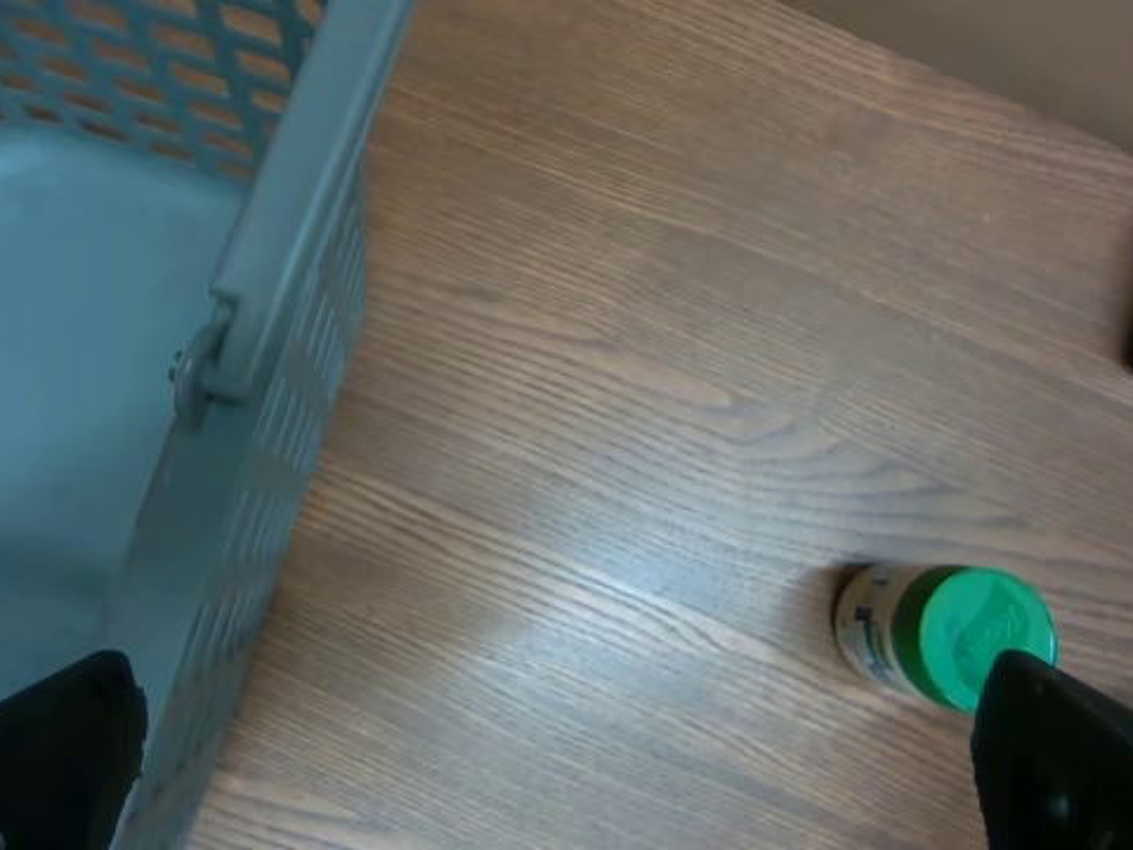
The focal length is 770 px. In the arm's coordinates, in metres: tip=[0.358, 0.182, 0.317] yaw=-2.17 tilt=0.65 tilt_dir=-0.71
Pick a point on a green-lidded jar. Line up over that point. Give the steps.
Green-lidded jar: pixel (928, 617)
Spot straight below the gripper: (465, 600)
Error right in the image ≈ 0.174 m
Error up in the image ≈ -0.001 m
Image right, in the arm's axes = (cos(yaw), sin(yaw)) = (cos(-2.17), sin(-2.17)) = (-0.564, -0.826)
Image up, in the arm's axes = (-sin(yaw), cos(yaw)) = (0.826, -0.564)
Move = error right * image right + error up * image up = 0.174 * (-0.564, -0.826) + (-0.001) * (0.826, -0.564) = (-0.099, -0.143) m
Target = tip + move = (0.358, 0.182) + (-0.099, -0.143) = (0.259, 0.039) m
Distance to move = sqrt((-0.099)^2 + (-0.143)^2) = 0.174 m
Lined up already (within 0.02 m)? 0.174 >= 0.02, so no
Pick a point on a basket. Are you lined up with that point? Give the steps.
Basket: pixel (62, 178)
Spot straight below the gripper: (465, 600)
Error right in the image ≈ -0.228 m
Error up in the image ≈ 0.227 m
Image right, in the arm's axes = (cos(yaw), sin(yaw)) = (cos(-2.17), sin(-2.17)) = (-0.564, -0.826)
Image up, in the arm's axes = (-sin(yaw), cos(yaw)) = (0.826, -0.564)
Move = error right * image right + error up * image up = -0.228 * (-0.564, -0.826) + 0.227 * (0.826, -0.564) = (0.316, 0.060) m
Target = tip + move = (0.358, 0.182) + (0.316, 0.060) = (0.674, 0.242) m
Distance to move = sqrt(0.316^2 + 0.060^2) = 0.322 m
Lined up (within 0.02 m)? 0.322 >= 0.02, so no
